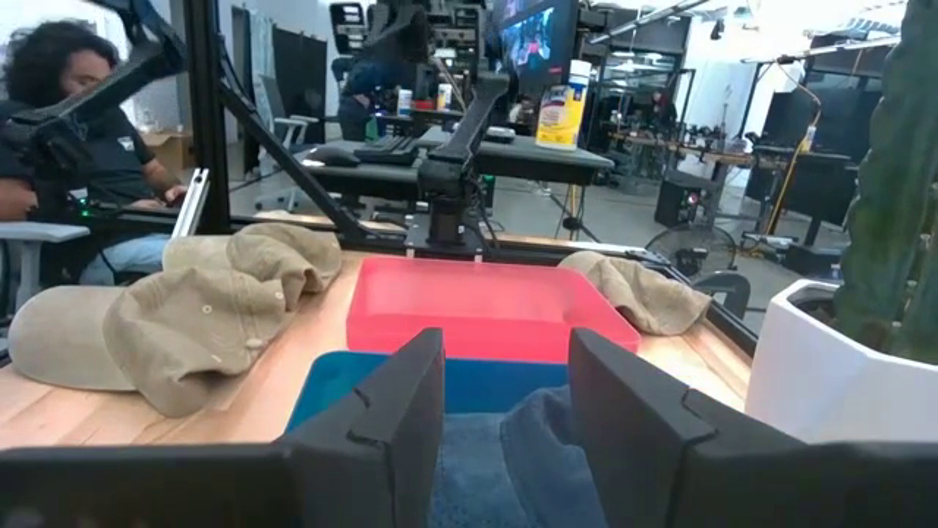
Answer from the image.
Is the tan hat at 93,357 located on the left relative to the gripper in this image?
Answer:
Yes.
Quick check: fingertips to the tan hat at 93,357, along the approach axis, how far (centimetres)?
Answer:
About 24.1 centimetres along the axis.
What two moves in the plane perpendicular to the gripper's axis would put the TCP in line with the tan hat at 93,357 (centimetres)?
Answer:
Move the gripper 31.9 centimetres left and 15.1 centimetres down.
